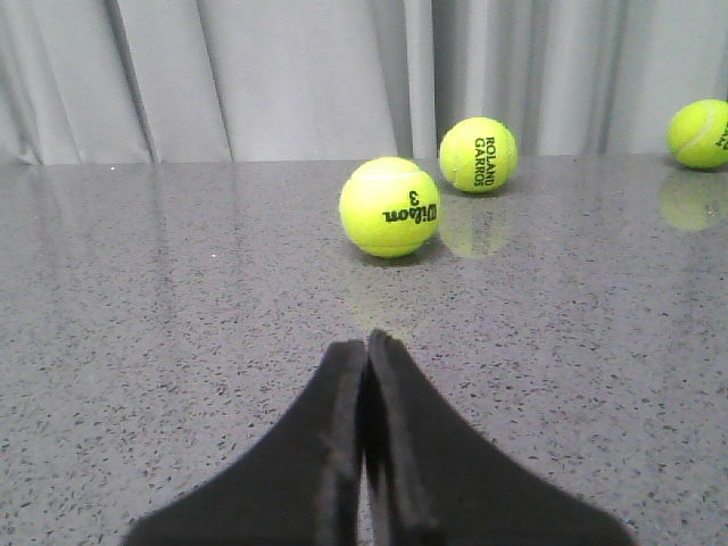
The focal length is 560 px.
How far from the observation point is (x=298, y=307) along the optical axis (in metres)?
0.327

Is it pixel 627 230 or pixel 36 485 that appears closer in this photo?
pixel 36 485

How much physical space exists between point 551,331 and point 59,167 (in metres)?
0.623

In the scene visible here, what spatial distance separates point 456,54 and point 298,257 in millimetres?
343

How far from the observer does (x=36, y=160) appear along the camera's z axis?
2.269 feet

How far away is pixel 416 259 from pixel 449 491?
318 millimetres

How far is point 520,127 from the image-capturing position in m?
0.639

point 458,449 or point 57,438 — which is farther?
point 57,438

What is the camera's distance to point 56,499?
203mm

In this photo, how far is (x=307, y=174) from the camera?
0.600m

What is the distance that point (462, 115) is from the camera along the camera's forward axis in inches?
25.08

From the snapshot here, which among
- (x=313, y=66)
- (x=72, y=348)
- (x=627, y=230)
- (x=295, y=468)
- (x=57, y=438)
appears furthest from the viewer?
(x=313, y=66)

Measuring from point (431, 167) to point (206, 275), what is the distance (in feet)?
1.017

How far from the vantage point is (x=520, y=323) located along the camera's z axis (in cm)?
30.0

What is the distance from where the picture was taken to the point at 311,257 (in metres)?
0.394

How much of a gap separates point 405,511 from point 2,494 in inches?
8.21

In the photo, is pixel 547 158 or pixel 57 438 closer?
pixel 57 438

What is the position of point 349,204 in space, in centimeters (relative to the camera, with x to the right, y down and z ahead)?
(-1.0, -2.8, 35.7)

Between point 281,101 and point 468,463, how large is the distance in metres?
0.604

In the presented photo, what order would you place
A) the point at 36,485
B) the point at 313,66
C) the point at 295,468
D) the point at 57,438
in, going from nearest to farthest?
the point at 295,468, the point at 36,485, the point at 57,438, the point at 313,66

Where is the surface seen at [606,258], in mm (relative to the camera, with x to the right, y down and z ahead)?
(159, 7, 370)

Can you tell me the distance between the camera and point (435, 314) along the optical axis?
313mm

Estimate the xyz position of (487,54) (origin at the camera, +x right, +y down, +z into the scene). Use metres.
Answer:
(0.129, -0.204, 0.591)
